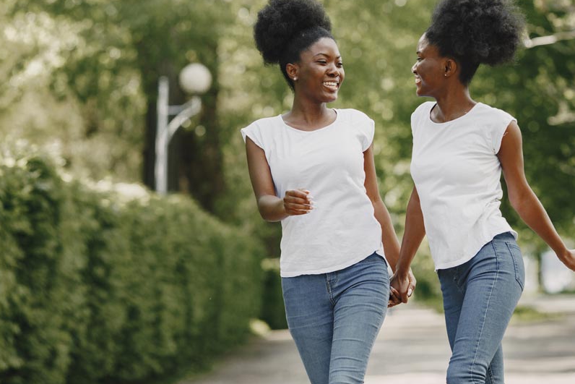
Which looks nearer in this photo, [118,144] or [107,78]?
[107,78]

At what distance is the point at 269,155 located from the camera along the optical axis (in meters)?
4.76

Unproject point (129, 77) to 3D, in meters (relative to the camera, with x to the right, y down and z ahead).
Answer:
(-2.79, -2.03, 21.73)

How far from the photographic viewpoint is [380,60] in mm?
24256

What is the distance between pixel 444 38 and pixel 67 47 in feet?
54.3

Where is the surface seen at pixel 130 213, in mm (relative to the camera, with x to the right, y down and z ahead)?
(-1549, 213, 12132)

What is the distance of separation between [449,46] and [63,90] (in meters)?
16.9

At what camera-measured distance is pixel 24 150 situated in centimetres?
913

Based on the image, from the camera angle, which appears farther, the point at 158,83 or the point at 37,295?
the point at 158,83

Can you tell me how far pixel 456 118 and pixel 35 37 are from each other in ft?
63.2

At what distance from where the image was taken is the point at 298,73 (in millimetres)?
4867

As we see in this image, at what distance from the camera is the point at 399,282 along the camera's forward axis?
4.99 metres

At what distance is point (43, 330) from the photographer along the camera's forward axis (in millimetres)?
9179

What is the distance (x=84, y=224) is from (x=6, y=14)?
1064 centimetres

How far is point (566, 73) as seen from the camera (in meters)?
21.0

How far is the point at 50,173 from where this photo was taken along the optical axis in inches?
370

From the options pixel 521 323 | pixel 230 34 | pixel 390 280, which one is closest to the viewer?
pixel 390 280

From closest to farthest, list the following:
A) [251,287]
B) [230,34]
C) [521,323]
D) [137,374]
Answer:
[137,374]
[230,34]
[251,287]
[521,323]

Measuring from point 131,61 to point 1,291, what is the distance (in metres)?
12.4

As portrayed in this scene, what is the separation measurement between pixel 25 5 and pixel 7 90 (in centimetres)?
733

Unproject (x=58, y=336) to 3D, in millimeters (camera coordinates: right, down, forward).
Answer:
(-1749, 1106, 9444)

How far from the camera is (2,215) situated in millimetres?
8383

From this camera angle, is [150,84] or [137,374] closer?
[137,374]
